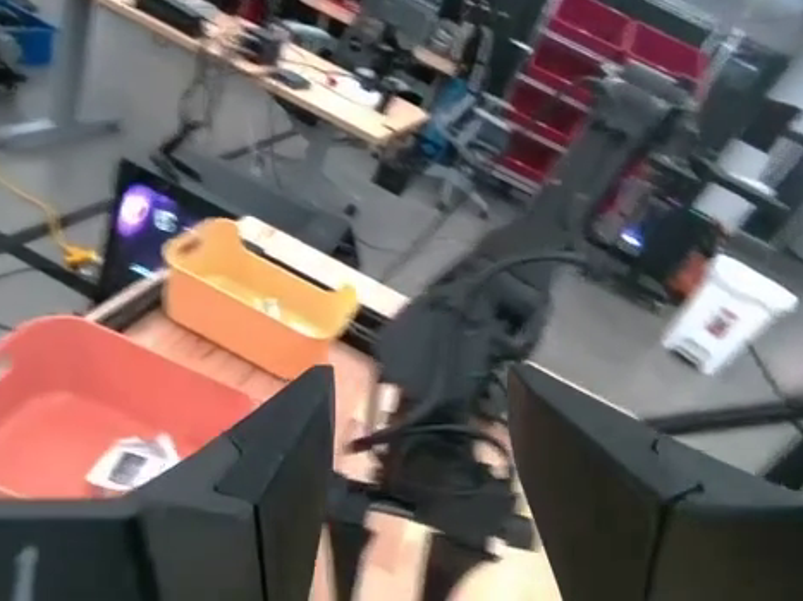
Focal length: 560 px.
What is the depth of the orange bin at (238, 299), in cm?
58.9
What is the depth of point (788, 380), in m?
3.384
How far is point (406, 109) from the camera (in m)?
2.240
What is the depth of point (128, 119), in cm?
292.6
